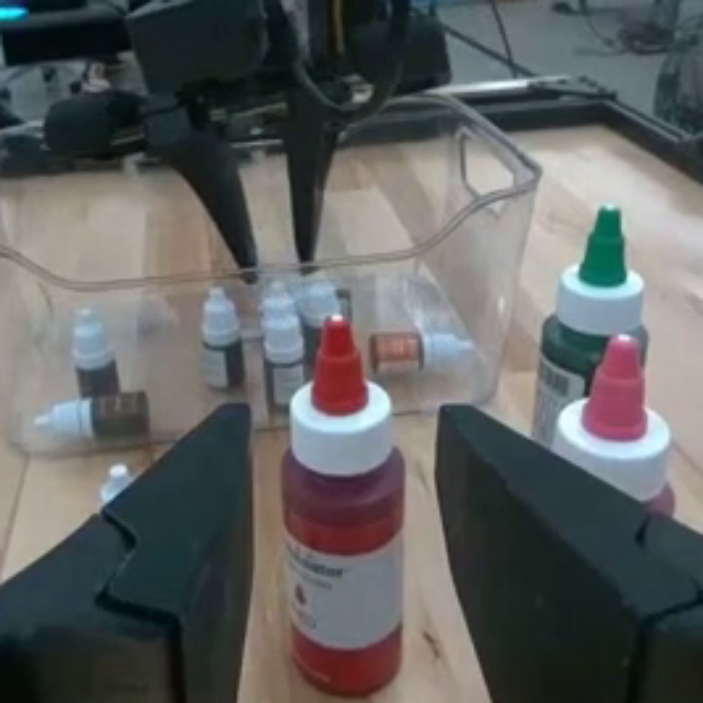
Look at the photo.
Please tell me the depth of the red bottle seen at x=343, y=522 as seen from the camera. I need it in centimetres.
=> 22.6cm
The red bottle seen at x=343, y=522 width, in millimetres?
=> 33mm
